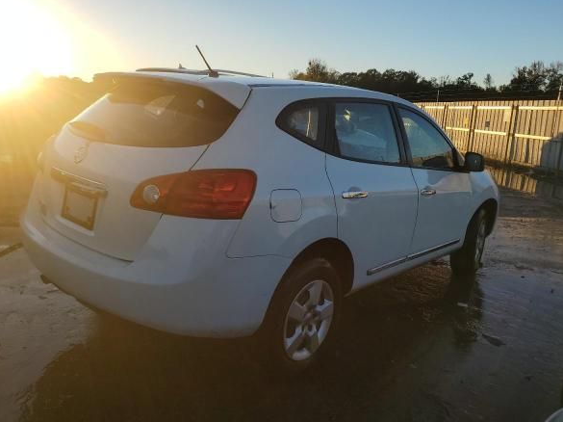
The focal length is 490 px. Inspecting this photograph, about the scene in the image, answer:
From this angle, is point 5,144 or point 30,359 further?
point 5,144

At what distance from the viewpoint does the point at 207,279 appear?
2316 millimetres

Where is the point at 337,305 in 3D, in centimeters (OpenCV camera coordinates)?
(36, 61, 315)

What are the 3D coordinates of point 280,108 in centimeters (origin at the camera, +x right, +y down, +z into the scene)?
(-1, -57, 273)

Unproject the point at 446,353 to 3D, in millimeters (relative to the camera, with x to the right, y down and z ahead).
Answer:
(1148, 990, 3429)

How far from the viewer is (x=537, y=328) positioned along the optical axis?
12.9 ft

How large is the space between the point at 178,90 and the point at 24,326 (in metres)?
2.01

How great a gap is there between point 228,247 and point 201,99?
82cm

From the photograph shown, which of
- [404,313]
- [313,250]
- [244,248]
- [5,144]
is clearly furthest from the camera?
[5,144]

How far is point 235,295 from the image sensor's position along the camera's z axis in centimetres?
240

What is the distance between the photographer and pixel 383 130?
11.9 feet

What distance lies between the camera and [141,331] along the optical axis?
11.2ft

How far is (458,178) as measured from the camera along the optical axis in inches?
172

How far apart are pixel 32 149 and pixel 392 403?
9179 mm

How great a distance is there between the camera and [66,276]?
2.64m

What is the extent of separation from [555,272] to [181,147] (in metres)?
4.76

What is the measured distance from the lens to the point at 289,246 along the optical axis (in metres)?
2.57

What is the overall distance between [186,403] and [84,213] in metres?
1.15

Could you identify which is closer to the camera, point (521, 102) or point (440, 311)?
point (440, 311)

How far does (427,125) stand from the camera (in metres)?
4.23

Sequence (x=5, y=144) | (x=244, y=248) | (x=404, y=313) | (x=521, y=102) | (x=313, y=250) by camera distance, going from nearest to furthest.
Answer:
(x=244, y=248)
(x=313, y=250)
(x=404, y=313)
(x=5, y=144)
(x=521, y=102)

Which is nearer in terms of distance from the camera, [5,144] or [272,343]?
[272,343]

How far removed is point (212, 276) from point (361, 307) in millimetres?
2150
